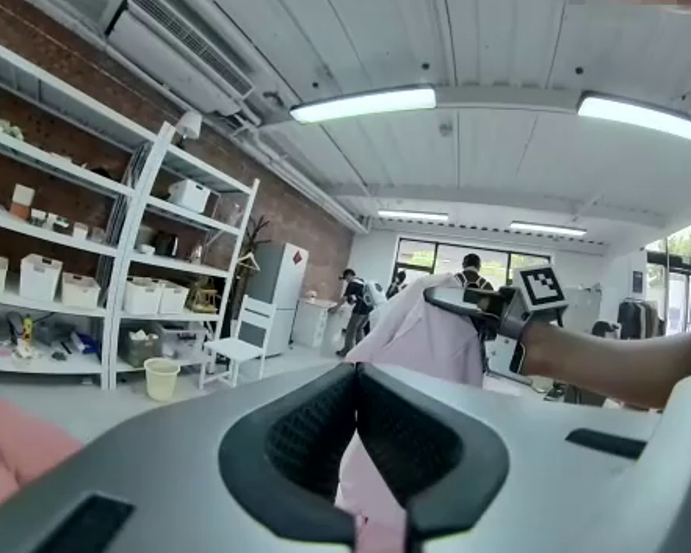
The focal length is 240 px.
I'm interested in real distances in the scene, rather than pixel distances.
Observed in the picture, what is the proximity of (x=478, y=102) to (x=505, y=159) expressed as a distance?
1463mm

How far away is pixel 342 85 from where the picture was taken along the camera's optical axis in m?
2.001

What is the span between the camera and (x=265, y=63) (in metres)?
1.730

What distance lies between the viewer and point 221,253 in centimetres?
311.7

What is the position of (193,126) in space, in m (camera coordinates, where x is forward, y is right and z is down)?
(1.724, -1.421, -1.338)

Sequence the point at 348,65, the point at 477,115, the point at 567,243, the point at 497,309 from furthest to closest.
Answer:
the point at 567,243, the point at 477,115, the point at 348,65, the point at 497,309

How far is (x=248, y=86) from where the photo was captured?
189.9 cm

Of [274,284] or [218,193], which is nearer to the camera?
[218,193]

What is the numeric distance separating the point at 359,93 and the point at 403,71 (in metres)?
0.544

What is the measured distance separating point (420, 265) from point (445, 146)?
11.435ft

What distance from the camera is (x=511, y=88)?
1.448 meters

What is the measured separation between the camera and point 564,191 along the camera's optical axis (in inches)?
112.14

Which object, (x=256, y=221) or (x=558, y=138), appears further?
(x=256, y=221)

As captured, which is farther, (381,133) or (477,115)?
(381,133)

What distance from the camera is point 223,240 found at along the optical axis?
309.3 centimetres

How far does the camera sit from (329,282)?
6.104 meters

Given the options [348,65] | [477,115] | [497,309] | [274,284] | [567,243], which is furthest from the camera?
[567,243]

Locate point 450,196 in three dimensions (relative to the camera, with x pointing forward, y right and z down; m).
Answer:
(3.920, 1.911, -1.433)

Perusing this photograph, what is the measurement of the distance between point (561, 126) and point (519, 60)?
1.042 metres

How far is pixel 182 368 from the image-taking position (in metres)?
2.336

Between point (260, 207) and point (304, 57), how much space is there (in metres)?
2.395

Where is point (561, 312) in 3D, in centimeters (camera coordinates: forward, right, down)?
(23.9, 27.4, 5.4)

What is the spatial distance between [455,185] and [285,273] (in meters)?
3.232
